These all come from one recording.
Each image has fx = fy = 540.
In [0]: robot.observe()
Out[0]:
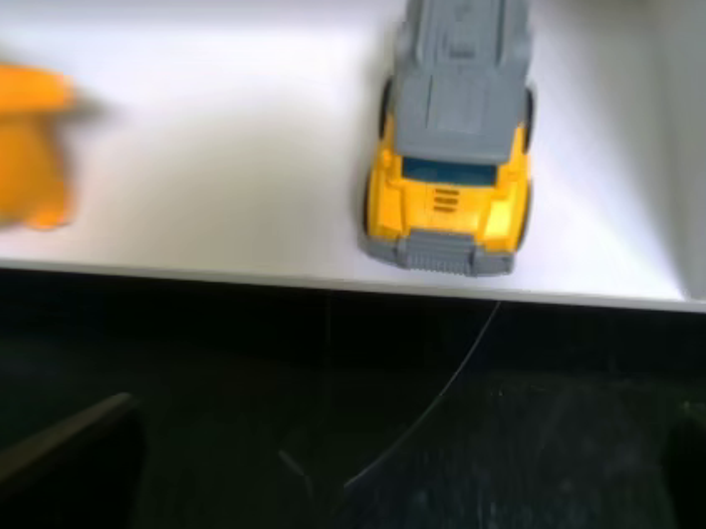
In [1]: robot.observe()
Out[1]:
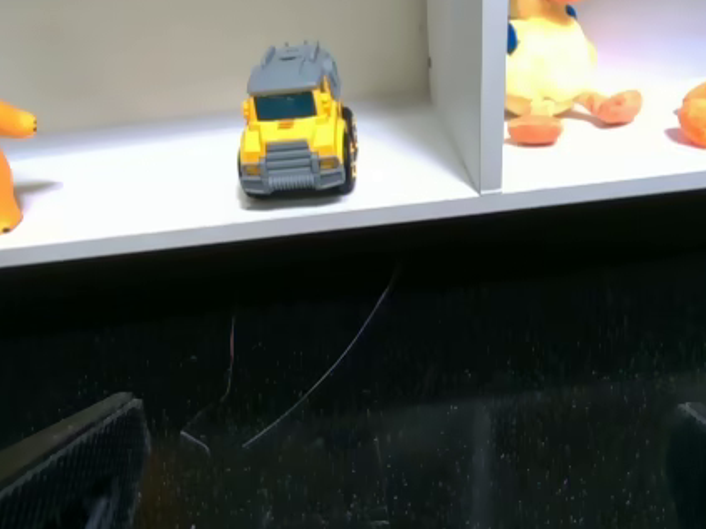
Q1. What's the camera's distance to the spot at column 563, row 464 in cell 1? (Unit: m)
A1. 0.258 metres

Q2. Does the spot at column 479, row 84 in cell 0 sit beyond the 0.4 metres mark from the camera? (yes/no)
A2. No

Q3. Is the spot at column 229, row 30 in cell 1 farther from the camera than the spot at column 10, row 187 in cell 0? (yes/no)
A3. Yes

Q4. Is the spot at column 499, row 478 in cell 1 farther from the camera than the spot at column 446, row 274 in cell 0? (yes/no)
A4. Yes

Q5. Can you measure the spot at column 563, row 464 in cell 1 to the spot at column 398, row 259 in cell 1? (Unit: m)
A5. 0.209 metres

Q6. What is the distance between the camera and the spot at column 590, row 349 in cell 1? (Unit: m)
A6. 0.325 metres

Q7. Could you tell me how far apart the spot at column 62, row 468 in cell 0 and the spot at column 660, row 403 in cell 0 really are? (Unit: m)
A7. 0.296 metres

